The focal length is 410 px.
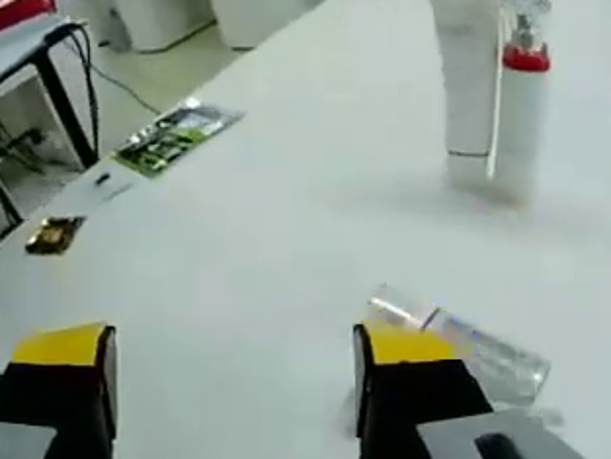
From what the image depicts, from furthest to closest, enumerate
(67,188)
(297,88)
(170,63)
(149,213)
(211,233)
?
(170,63), (297,88), (67,188), (149,213), (211,233)

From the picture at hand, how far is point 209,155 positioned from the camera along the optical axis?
0.47 meters

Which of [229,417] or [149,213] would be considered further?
[149,213]

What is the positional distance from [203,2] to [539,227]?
155.02 inches

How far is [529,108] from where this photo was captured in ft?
0.87

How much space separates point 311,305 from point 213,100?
1.326 ft

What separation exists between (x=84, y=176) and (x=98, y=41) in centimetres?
410.7

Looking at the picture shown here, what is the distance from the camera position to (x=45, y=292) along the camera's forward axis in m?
0.33

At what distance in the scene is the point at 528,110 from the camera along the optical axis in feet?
0.87

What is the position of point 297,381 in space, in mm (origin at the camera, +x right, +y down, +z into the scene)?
(-2, 97, 249)

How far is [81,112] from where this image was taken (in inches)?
69.07

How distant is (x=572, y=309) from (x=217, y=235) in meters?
0.30

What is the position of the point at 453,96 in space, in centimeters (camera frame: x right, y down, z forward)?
(12.2, -10.0, 30.5)

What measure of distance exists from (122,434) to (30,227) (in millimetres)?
305

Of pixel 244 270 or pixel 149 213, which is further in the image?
pixel 149 213

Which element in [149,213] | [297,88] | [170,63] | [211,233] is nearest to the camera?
[211,233]

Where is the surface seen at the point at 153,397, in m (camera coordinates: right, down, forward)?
(-0.095, 0.117, 0.248)

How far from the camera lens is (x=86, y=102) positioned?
1762mm

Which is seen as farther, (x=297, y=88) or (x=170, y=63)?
(x=170, y=63)

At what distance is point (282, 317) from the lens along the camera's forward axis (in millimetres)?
289

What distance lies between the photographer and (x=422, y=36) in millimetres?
638

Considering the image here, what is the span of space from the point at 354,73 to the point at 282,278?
374 millimetres

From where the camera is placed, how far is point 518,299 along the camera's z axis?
0.853 feet
